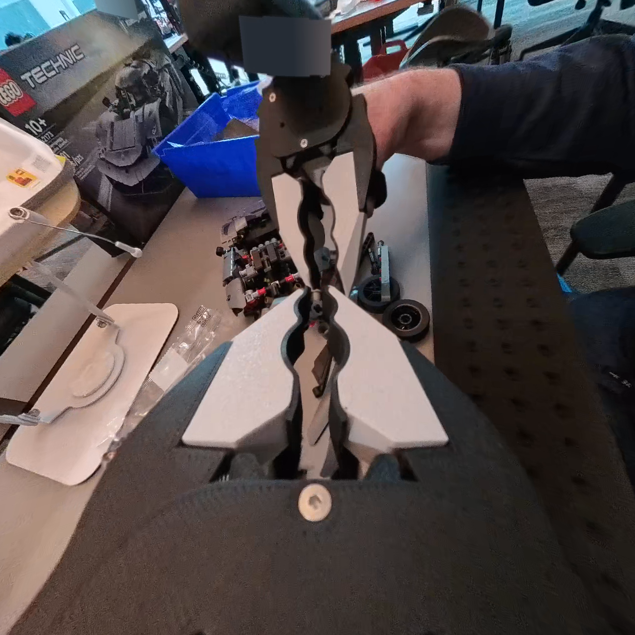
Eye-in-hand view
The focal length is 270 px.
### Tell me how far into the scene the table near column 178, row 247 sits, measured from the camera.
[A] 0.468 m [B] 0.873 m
A

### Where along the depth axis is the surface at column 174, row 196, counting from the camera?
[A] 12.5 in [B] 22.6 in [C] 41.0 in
B

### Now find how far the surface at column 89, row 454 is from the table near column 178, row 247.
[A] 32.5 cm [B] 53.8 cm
A

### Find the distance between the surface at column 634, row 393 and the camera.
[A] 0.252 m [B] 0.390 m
A

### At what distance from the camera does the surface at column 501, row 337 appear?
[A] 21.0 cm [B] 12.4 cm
A

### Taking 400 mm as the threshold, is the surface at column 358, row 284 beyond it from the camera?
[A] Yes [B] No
B

